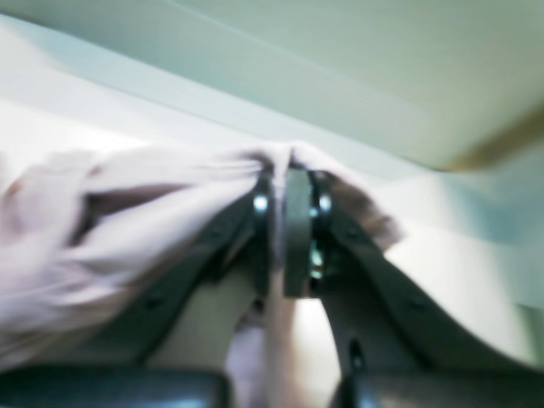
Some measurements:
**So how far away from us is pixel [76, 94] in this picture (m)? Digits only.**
0.375

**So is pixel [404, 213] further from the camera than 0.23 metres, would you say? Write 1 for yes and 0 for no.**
1

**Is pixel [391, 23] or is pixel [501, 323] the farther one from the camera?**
pixel [501, 323]

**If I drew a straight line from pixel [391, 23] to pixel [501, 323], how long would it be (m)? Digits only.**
0.467

